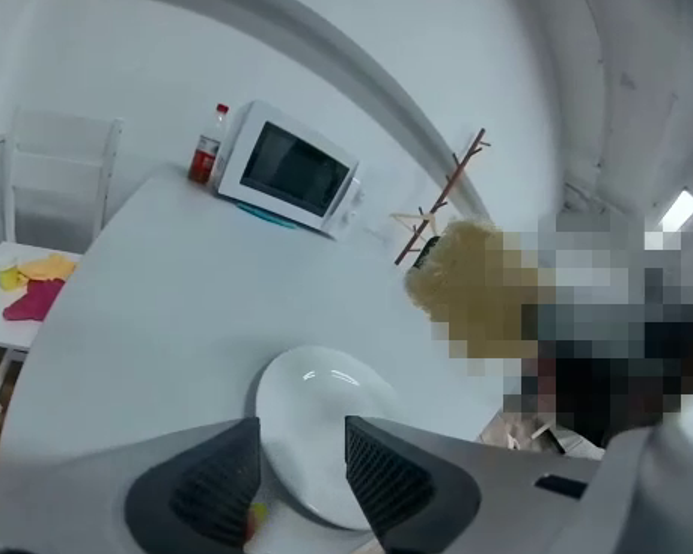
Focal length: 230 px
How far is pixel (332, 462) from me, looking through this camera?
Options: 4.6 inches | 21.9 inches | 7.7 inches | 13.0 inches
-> 4.6 inches
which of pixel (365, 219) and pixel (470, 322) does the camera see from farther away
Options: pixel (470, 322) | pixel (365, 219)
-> pixel (365, 219)
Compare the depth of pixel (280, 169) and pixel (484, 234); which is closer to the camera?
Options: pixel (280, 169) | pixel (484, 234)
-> pixel (484, 234)
